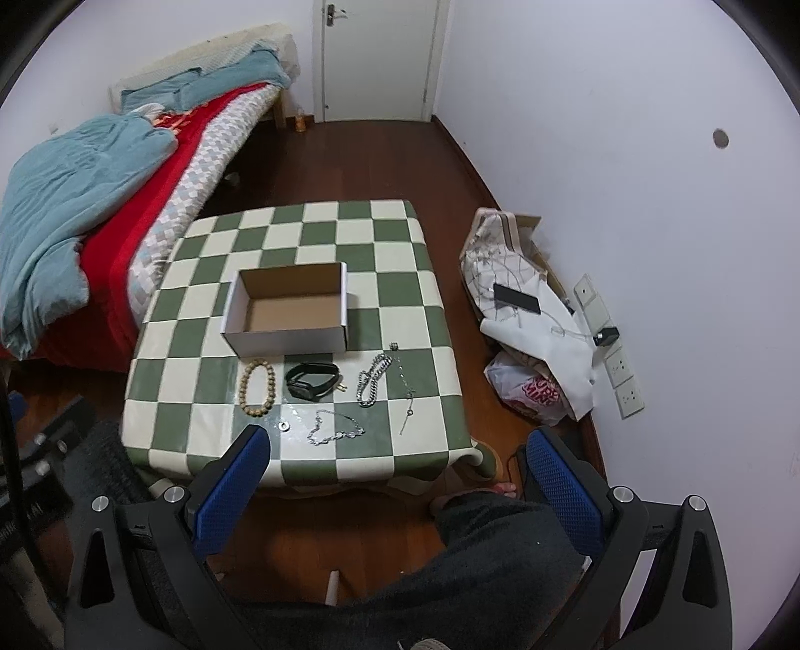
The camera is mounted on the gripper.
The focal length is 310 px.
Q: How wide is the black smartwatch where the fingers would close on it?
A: 7.6 centimetres
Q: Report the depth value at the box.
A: 49.3 centimetres
